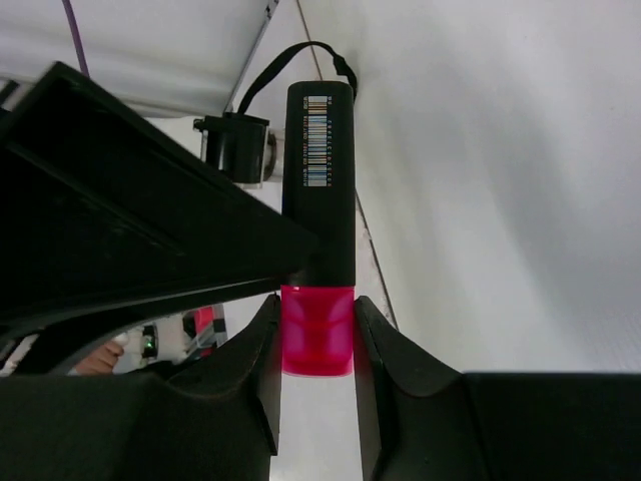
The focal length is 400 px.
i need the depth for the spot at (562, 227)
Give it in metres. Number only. 0.271
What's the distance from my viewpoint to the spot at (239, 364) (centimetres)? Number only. 8.3
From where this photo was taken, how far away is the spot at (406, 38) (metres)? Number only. 0.399
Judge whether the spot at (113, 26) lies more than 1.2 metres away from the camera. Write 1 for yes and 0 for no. 0
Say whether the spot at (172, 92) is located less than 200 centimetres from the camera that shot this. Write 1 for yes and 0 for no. 1
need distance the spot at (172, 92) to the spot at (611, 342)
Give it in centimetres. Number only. 85.3
